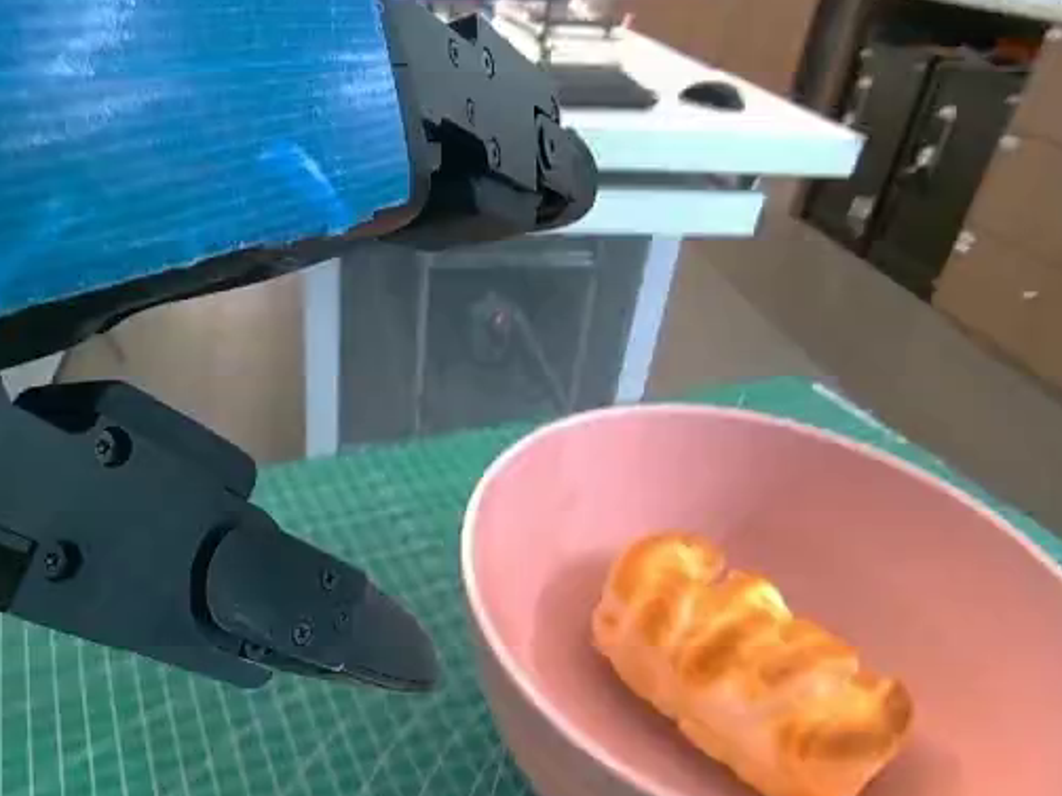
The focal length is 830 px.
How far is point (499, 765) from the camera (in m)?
0.302
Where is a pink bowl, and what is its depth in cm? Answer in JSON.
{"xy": [877, 550], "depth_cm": 31.7}
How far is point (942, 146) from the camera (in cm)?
254.3
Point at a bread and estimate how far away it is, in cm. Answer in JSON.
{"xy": [773, 695], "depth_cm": 27.0}
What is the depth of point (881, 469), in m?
0.314
